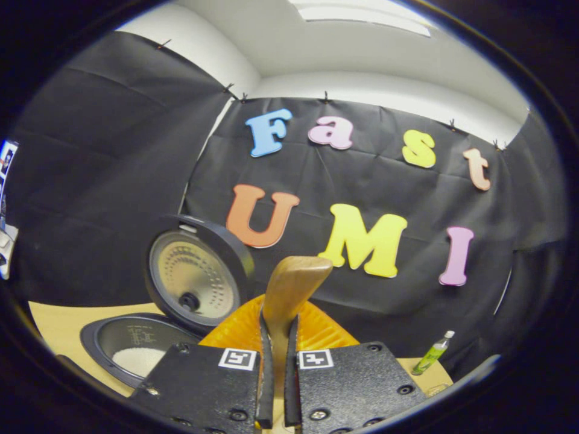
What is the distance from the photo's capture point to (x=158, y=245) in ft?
0.928

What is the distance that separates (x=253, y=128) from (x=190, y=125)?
0.388 metres

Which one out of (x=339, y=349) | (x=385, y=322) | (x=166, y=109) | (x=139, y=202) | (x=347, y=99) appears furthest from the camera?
(x=347, y=99)

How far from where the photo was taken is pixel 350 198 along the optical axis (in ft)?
2.823

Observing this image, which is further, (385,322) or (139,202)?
(139,202)

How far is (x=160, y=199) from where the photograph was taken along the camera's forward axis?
765mm

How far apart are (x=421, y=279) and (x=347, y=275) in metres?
0.346

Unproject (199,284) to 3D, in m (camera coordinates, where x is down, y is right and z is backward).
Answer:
(0.126, -0.147, -0.277)

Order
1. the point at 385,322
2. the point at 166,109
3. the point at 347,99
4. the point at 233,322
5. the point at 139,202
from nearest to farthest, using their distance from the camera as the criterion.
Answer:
the point at 233,322 → the point at 385,322 → the point at 139,202 → the point at 166,109 → the point at 347,99

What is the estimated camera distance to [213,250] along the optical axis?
0.248 meters

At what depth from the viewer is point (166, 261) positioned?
0.941 ft

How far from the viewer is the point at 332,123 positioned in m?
0.977

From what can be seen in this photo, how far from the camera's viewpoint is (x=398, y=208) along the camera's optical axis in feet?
2.600

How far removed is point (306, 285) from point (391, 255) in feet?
2.573

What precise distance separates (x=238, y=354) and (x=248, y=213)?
2.582 ft

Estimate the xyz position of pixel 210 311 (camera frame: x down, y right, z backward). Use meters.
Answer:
(0.184, -0.133, -0.275)

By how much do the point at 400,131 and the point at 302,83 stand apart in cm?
128.2

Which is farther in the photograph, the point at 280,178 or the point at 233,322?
the point at 280,178

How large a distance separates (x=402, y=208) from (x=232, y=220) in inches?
30.41

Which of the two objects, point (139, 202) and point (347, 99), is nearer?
point (139, 202)

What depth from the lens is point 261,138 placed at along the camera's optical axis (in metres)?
0.952

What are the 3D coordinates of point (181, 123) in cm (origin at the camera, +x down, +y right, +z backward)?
(-64.4, -62.9, -89.9)

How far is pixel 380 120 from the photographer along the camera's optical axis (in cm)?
92.9
